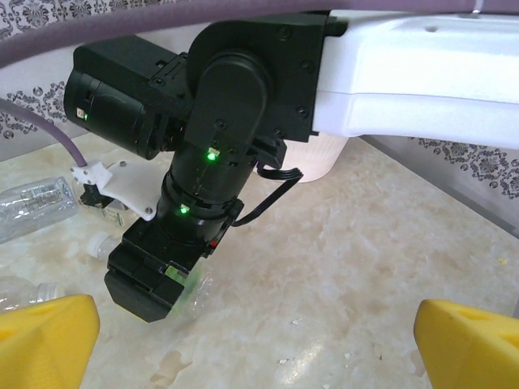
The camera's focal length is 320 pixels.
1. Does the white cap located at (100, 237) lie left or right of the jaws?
left
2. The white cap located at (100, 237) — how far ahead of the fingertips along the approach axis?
approx. 0.299 m
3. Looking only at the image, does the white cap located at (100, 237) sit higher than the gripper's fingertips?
yes
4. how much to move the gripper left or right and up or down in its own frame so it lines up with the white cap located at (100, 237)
left 0.216 m and down 0.170 m
